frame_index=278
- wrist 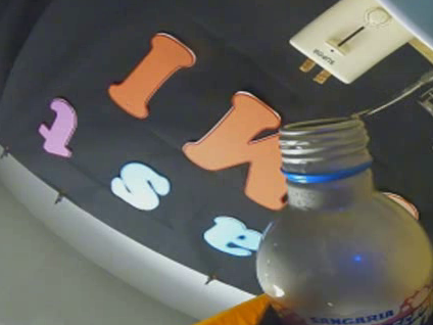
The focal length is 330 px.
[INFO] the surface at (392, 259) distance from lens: 0.086 metres.
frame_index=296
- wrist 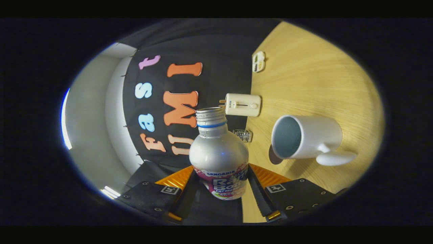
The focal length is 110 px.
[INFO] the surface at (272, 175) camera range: 0.095 metres.
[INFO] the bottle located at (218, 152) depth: 0.097 metres.
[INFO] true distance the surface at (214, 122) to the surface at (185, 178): 0.071 metres.
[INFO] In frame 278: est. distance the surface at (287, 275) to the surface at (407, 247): 0.040 metres.
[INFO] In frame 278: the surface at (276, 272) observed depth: 0.102 metres.
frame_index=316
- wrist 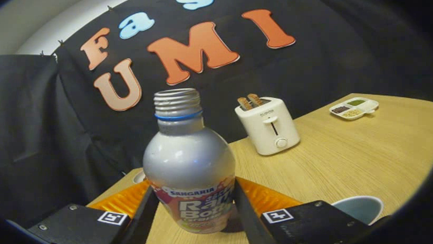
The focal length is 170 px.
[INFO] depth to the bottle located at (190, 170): 0.096 metres.
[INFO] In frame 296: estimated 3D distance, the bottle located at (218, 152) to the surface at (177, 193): 0.055 metres.
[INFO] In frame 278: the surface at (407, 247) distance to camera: 0.088 metres.
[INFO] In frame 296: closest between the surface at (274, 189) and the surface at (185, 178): The surface at (274, 189).
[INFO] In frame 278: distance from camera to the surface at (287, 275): 0.098 metres.
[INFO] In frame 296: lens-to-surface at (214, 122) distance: 0.098 metres.
